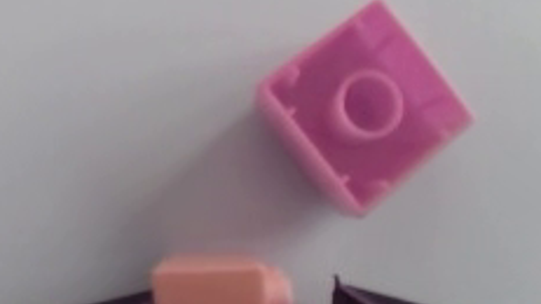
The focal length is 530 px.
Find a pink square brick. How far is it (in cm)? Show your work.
Position in the image: (364, 111)
Opposite edges: (311, 45), (411, 169)
Size in pixels = √((411 − 311)² + (169 − 45)²) = 159 px
True size ≈ 3.1 cm
Distance from the camera = focal length × true size / size in pixels = 530 × 3.1 / 159 = 10.3 cm
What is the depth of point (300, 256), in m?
0.117
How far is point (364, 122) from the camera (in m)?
0.102
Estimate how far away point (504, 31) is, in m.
0.125
